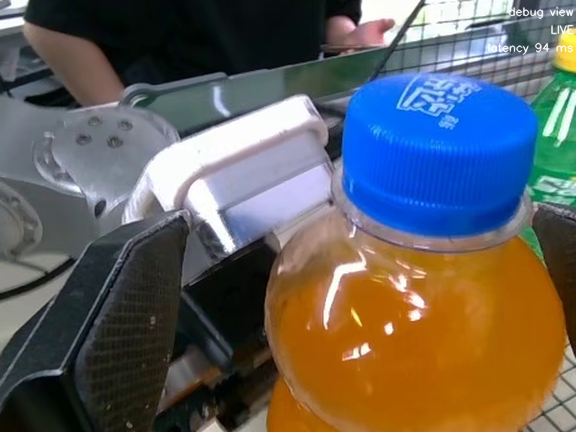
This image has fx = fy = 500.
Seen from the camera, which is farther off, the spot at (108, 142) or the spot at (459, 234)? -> The spot at (108, 142).
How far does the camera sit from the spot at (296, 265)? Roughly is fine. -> 9 cm.
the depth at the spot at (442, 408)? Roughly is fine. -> 8 cm.
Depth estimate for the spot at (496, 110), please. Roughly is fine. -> 7 cm.
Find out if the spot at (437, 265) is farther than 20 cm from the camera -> No.
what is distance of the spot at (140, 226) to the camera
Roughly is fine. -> 9 cm.
